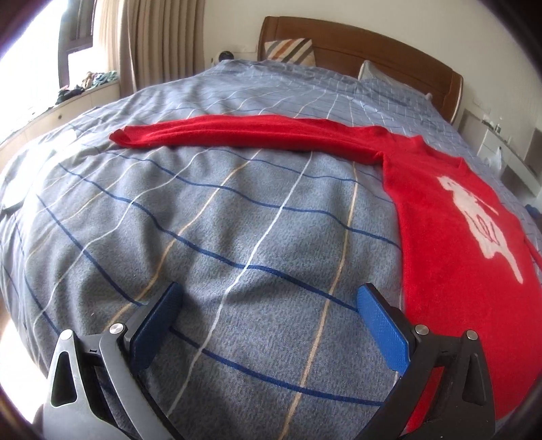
Estimate the true distance between pixel [137, 200] and pixel [342, 324]. roughly 15.5 centimeters
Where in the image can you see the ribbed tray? no ribbed tray visible
Depth of pixel [200, 231] from the viewer? roughly 12.3 centimeters
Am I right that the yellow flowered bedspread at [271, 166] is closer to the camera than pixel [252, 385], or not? not visible
